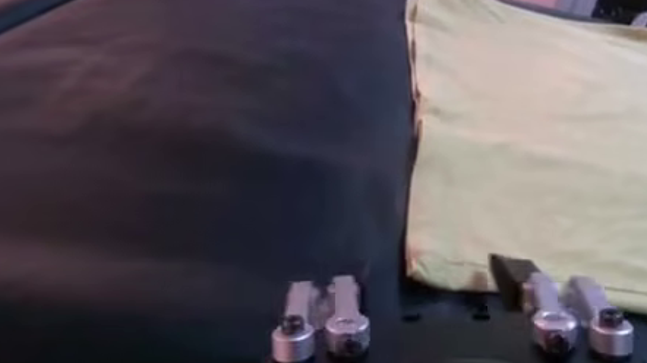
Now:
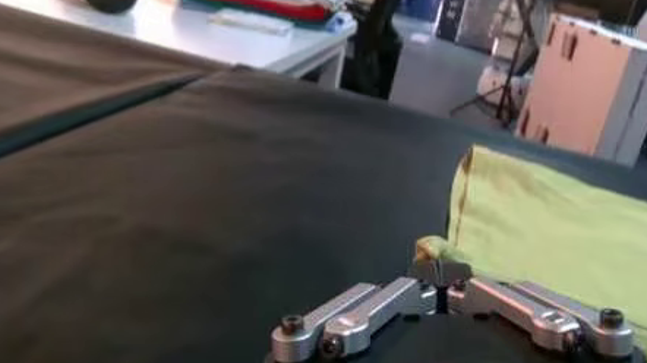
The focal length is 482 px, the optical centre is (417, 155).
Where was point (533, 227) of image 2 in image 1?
[473, 50]
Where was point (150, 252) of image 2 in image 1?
[195, 62]
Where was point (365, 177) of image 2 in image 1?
[341, 17]
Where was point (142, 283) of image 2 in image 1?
[197, 78]
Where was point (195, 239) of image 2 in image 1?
[224, 55]
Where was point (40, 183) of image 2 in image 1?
[99, 22]
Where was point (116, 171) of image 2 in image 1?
[150, 14]
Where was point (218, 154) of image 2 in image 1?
[223, 2]
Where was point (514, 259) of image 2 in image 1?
[456, 68]
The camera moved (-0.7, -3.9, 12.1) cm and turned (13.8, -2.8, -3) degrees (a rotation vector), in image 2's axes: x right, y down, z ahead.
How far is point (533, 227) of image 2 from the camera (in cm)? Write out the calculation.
Match in image 1: (473, 50)
Lens distortion: small
Without the rotation = (473, 50) rotated by (-13.8, 2.8, 3) degrees = (498, 171)
Parallax in y = 171 - 227 = -56 px
Pixels from centre = 171 - 155 = 16 px
Depth = (focal length * move down - pixels from centre * move ahead) / parallax = (482 * (-3.9) - 16 * 12.1) / (-56) = (-1879.8 - 193.6) / (-56) = -2073.4 / (-56) = 37.0 cm
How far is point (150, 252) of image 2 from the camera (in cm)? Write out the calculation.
Match in image 1: (195, 62)
Lens distortion: small
Without the rotation = (195, 62) rotated by (-13.8, 2.8, 3) degrees = (229, 170)
Parallax in y = 170 - 252 = -82 px
Pixels from centre = 170 - 155 = 15 px
Depth = (focal length * move down - pixels from centre * move ahead) / parallax = (482 * (-3.9) - 15 * 12.1) / (-82) = (-1879.8 - 181.5) / (-82) = -2061.3 / (-82) = 25.1 cm
